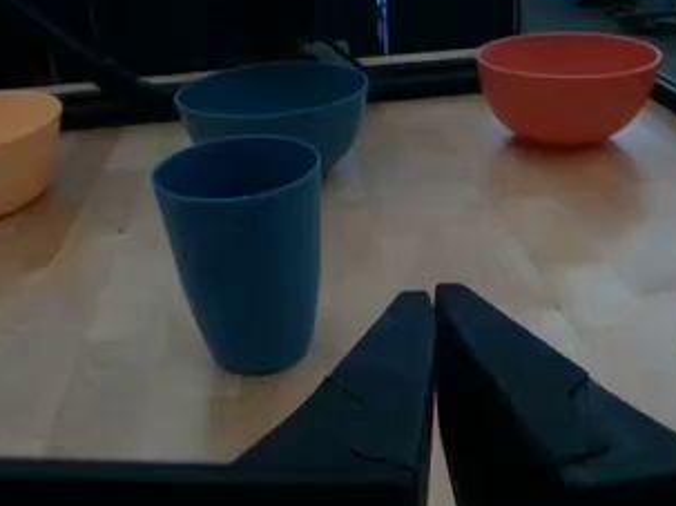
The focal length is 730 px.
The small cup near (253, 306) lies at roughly 33 centimeters from the camera.
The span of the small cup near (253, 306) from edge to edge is 6 centimeters.
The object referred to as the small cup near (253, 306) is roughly 11 centimeters long.
